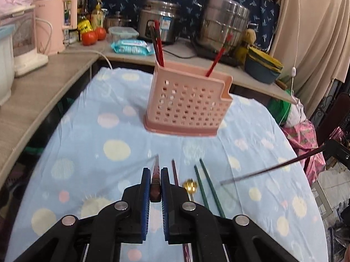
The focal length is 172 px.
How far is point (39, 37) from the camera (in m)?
0.470
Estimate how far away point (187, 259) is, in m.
0.195
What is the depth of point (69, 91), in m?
0.450
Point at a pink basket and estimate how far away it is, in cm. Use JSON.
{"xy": [187, 104], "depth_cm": 34.4}
